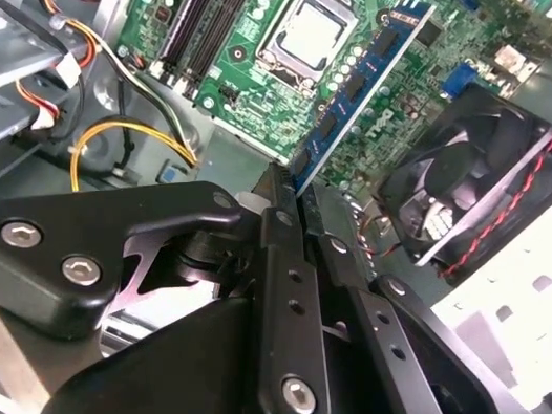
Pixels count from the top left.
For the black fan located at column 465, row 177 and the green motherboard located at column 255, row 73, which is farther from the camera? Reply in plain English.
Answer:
It's the green motherboard.
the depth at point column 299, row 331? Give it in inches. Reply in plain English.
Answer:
3.1 in, roughly.
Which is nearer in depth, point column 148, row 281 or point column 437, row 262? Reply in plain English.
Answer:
Point column 148, row 281 is closer to the camera.
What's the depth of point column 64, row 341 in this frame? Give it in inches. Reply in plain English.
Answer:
Roughly 2.7 in.
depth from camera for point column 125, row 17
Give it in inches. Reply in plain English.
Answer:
About 11.8 in from the camera.
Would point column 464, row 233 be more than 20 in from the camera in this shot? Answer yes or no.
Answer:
no
